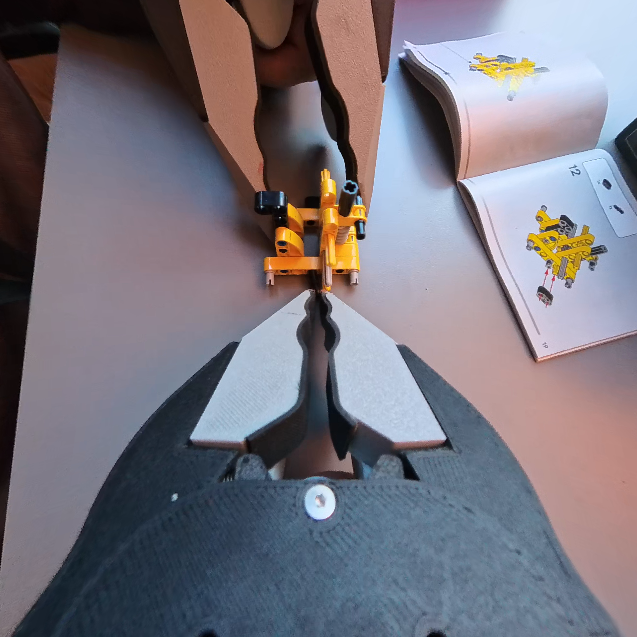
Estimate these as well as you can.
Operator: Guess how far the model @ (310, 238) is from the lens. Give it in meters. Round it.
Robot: Looks like 0.17 meters.
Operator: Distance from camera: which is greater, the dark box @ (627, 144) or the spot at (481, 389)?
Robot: The dark box @ (627, 144) lies farther out.
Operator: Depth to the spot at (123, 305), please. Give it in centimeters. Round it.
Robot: The camera is 15 centimeters from the spot at (123, 305).
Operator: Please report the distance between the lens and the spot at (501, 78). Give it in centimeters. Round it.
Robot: 16 centimeters or so.
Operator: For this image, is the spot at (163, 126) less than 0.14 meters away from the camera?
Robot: no
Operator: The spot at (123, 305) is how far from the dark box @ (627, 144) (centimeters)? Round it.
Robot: Around 34 centimeters, point to point.
